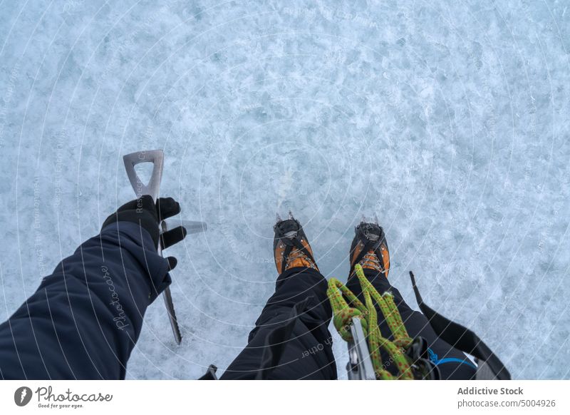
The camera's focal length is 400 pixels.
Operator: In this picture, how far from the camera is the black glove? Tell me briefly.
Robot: Approximately 81.6 cm.
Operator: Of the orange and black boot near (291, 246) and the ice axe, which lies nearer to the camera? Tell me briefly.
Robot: The ice axe is closer to the camera.
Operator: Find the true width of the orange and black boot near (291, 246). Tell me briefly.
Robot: The orange and black boot near (291, 246): about 9.7 cm.
